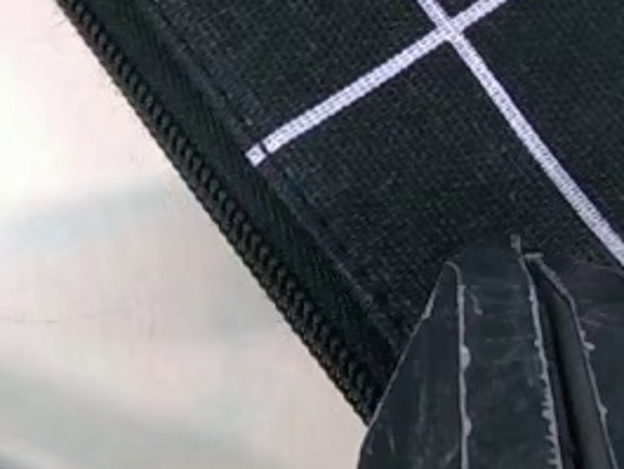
lens-to-spot at (563,413) distance = 0.065 metres
far object the spot at (542,194) vs the spot at (168,321) = the spot at (168,321)
camera depth of the spot at (366,55) = 0.108 metres
the spot at (15,349) depth estimate = 0.123 metres
distance camera to the spot at (41,121) = 0.130 metres
depth to the spot at (85,213) = 0.127 metres
